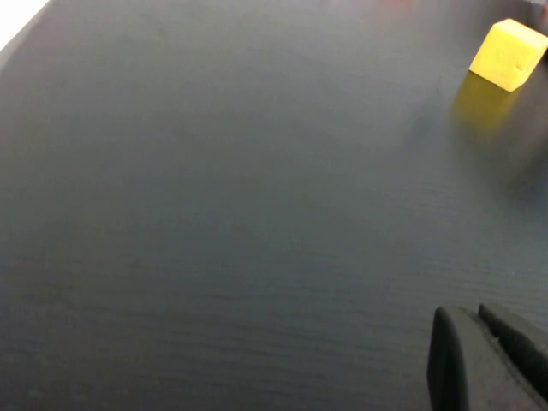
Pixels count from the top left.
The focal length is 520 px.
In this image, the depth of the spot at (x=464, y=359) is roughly 8.7 cm.
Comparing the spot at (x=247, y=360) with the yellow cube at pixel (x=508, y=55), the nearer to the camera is the spot at (x=247, y=360).
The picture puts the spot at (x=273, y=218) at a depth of 25.5 cm.
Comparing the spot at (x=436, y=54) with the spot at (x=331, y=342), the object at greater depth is the spot at (x=436, y=54).
